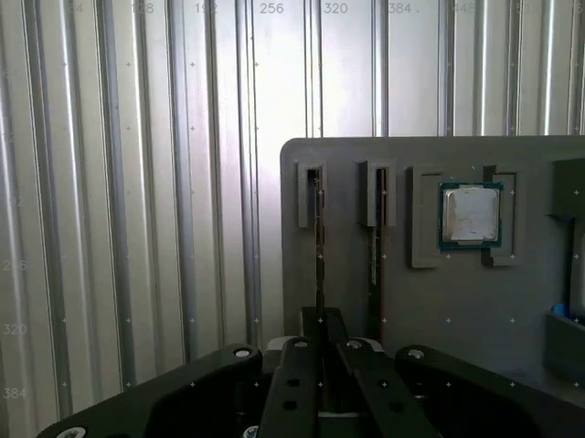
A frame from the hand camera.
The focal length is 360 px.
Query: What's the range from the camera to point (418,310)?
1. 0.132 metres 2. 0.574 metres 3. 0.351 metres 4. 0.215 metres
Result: 4.
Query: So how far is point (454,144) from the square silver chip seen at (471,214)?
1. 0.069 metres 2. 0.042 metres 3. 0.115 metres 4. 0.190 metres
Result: 2.
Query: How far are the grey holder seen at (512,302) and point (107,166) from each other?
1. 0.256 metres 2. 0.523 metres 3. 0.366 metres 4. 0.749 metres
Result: 1.
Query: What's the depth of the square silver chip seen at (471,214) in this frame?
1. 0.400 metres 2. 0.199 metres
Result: 2.
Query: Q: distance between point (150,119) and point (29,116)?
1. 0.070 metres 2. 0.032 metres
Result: 1.
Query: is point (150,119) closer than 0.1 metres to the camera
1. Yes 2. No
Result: 2.
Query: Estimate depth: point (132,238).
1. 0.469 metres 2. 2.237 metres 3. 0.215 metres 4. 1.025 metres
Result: 3.
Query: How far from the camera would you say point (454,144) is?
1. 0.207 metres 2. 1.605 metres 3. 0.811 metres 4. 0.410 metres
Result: 1.
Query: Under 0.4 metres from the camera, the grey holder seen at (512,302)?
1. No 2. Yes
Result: 2.
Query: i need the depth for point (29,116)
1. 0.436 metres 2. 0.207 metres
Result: 2.
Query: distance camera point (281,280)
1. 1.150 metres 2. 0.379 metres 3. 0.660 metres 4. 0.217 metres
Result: 4.
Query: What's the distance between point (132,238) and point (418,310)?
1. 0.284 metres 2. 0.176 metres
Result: 2.
